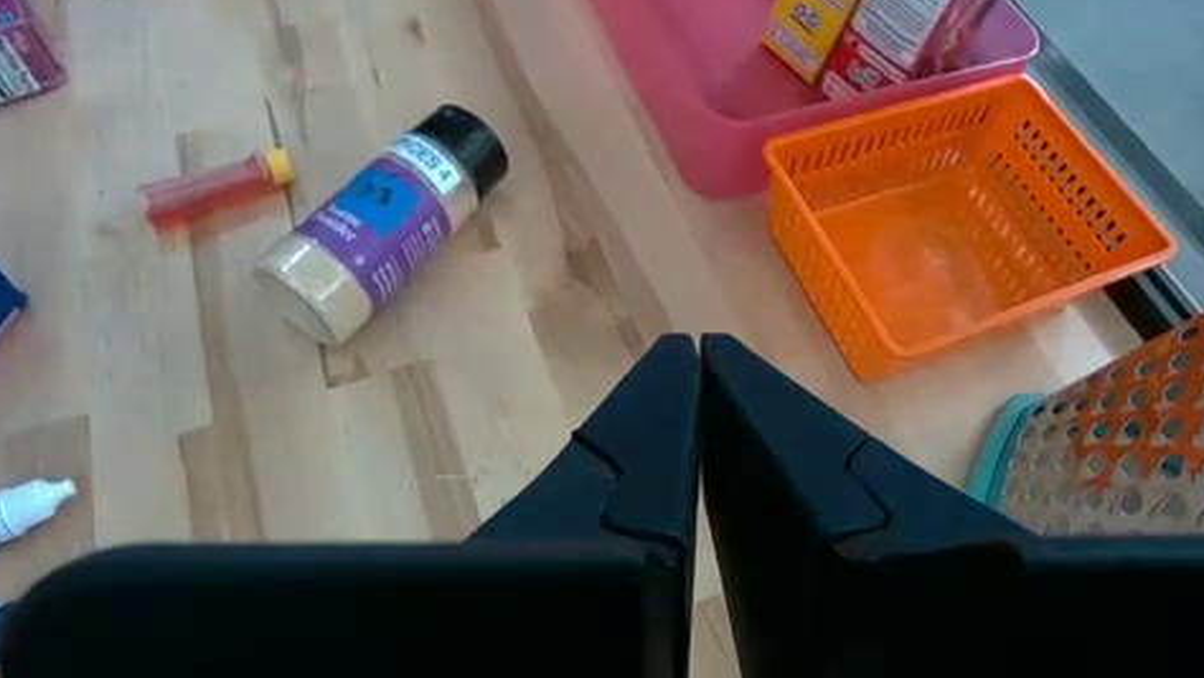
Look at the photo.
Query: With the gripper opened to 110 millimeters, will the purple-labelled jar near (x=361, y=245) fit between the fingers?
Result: Yep
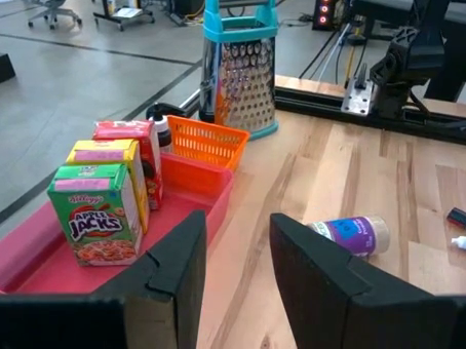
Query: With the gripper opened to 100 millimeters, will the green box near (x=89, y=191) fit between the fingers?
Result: Yep
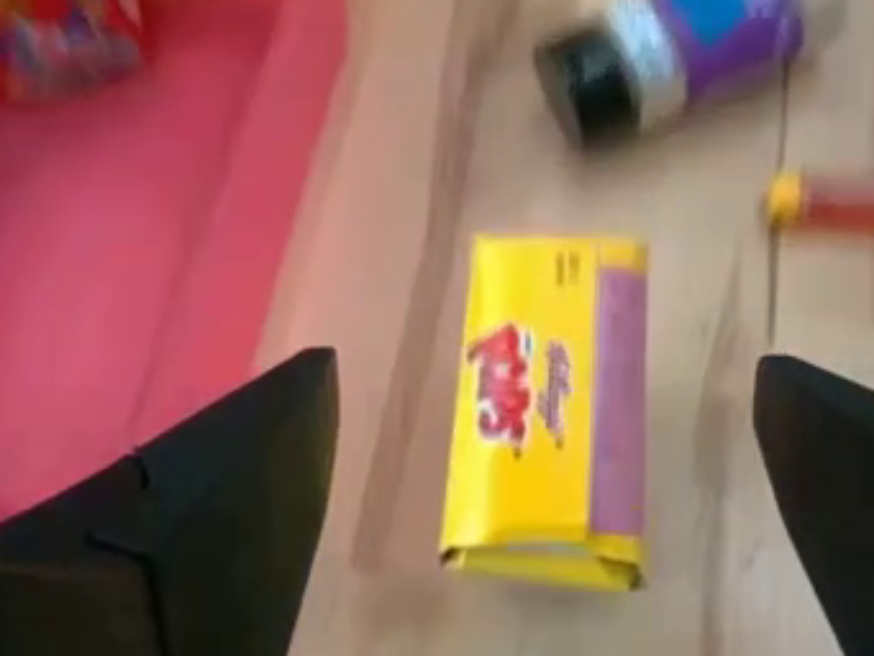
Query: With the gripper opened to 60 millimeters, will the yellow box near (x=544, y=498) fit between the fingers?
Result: Yep
